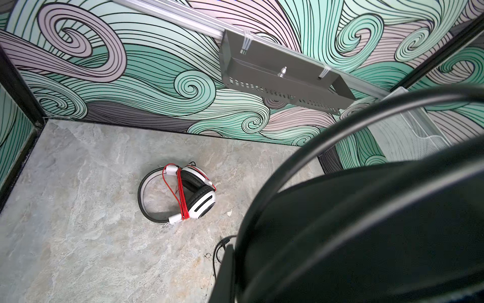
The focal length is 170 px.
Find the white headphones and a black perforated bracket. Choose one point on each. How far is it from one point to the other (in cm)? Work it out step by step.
White headphones: at (192, 178), depth ≈ 50.8 cm
Black perforated bracket: at (269, 63), depth ≈ 49.1 cm
Offset in the image plane ≈ 38.6 cm
Depth offset = 50.8 - 49.1 = 1.7 cm
Distance = sqrt(offset in the image plane^2 + depth offset^2) = sqrt(38.6^2 + 1.7^2) = 38.6 cm
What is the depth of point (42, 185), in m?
0.442
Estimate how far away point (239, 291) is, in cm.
7.0
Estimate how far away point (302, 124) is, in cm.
81.2
